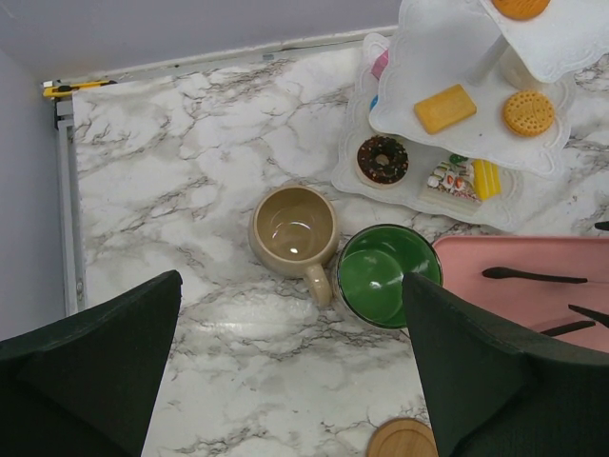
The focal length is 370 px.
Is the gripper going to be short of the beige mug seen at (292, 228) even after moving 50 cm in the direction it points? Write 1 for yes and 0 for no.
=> 0
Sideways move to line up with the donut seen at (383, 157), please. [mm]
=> 104 mm right
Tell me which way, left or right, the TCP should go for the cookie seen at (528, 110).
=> Right
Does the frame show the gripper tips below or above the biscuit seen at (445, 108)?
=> Below
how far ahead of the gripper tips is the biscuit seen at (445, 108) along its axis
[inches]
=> 10.0 in
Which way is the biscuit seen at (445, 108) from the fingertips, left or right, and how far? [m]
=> 0.145 m right
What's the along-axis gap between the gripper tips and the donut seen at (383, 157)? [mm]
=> 302 mm
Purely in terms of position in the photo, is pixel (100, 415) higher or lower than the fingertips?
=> Lower
